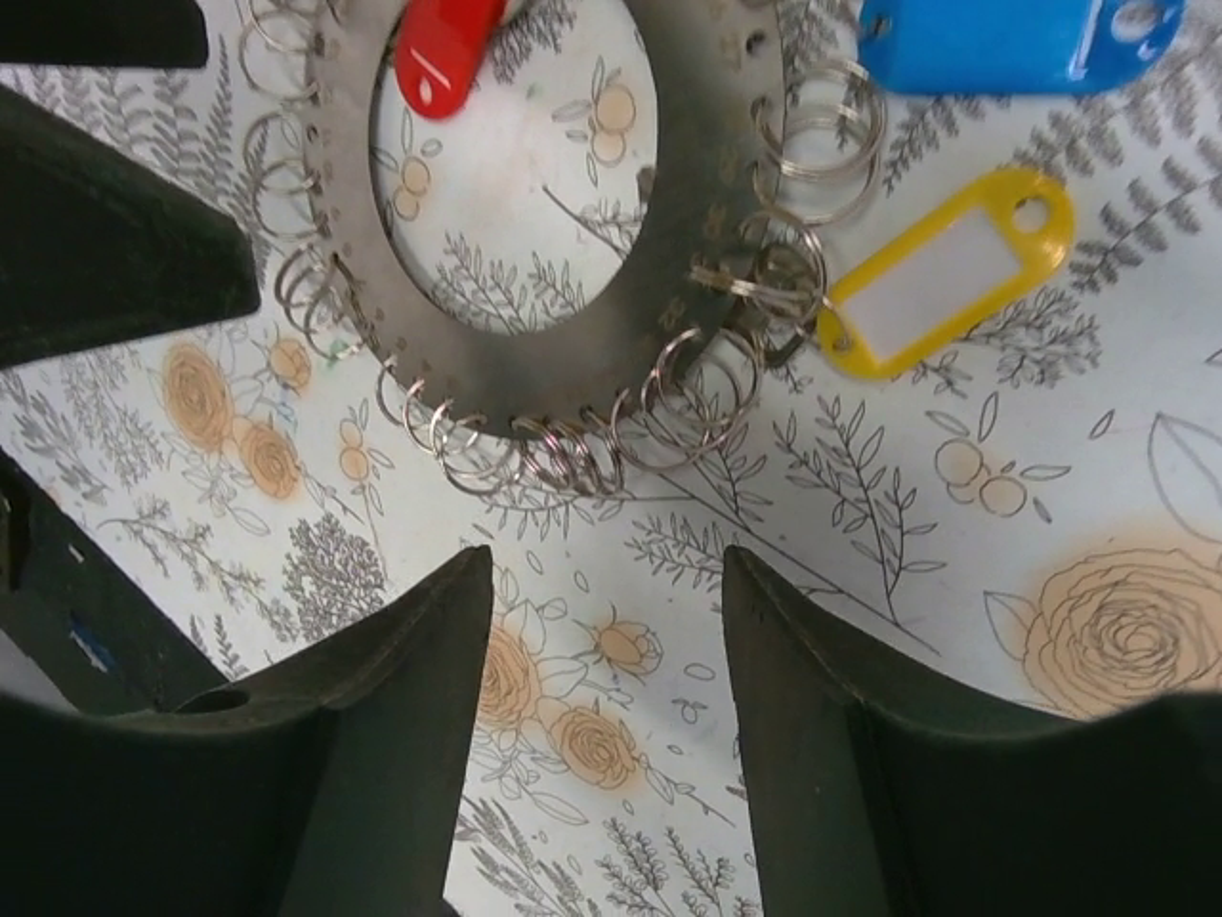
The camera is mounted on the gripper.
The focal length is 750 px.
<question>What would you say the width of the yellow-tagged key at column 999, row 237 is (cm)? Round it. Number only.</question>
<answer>2</answer>
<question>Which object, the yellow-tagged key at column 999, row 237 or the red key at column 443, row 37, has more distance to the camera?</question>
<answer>red key</answer>
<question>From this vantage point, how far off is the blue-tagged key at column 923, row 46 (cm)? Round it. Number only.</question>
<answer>13</answer>
